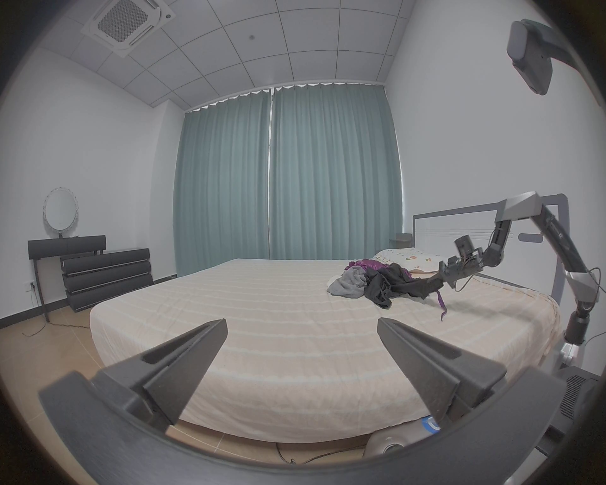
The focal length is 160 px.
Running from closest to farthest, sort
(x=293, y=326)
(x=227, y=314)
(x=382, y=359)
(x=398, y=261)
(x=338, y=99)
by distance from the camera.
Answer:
(x=382, y=359)
(x=293, y=326)
(x=227, y=314)
(x=398, y=261)
(x=338, y=99)

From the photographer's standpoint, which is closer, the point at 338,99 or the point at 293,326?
the point at 293,326

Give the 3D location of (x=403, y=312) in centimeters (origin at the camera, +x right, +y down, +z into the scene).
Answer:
(36.4, 25.2, 50.9)

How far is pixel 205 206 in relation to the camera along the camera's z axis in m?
2.110

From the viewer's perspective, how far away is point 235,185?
6.703 feet

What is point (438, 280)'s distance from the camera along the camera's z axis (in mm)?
497

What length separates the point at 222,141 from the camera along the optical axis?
79.49 inches

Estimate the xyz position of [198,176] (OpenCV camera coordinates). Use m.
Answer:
(-1.562, -0.981, 2.093)

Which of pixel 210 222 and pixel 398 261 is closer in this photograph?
pixel 398 261

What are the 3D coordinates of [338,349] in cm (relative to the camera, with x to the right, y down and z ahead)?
(8.9, 26.9, 36.5)

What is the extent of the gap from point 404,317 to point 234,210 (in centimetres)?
214.5

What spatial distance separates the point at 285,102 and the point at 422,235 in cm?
243.9

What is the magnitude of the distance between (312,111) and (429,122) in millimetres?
1468

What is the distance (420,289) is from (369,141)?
1.989 metres

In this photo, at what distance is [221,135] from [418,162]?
2.609m

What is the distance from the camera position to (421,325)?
0.411 metres

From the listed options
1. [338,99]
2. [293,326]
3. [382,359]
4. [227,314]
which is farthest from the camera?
[338,99]

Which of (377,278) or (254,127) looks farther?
(254,127)

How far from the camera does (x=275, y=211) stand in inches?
79.23

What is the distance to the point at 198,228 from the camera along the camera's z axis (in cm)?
214.9

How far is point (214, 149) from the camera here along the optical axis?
6.691 ft

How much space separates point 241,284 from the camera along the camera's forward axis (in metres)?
0.868

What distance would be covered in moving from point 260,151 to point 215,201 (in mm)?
921
